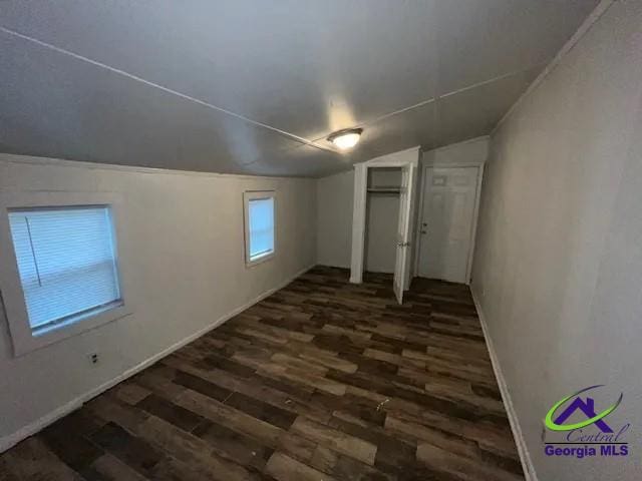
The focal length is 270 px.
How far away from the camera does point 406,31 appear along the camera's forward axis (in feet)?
3.61

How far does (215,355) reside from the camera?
2.61 metres

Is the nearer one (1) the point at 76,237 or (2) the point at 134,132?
(2) the point at 134,132

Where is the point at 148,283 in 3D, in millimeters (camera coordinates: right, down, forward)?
(-1524, 378, 2396)

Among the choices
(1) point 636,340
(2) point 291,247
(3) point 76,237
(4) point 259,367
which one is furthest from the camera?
(2) point 291,247

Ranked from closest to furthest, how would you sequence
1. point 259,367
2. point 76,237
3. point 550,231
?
1. point 550,231
2. point 76,237
3. point 259,367

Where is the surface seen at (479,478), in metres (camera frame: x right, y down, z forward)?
(0.89, 1.33, 1.51)

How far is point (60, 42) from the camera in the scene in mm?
829

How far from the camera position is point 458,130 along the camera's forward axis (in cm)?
341

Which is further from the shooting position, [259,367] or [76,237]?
[259,367]

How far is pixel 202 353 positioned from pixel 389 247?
361cm

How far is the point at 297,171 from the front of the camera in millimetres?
3982

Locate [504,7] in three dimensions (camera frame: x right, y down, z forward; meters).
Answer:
(0.71, -0.91, 1.05)

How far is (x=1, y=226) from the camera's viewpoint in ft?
5.03

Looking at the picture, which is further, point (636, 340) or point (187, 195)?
point (187, 195)

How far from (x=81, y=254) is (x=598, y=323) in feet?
9.69

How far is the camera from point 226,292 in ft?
10.7

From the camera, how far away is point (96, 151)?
5.63 ft

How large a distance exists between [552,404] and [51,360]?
299 cm

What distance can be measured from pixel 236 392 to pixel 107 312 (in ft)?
3.87

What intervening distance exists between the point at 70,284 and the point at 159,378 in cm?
102

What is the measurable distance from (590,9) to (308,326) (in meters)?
3.12

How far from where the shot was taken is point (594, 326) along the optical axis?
3.45 feet
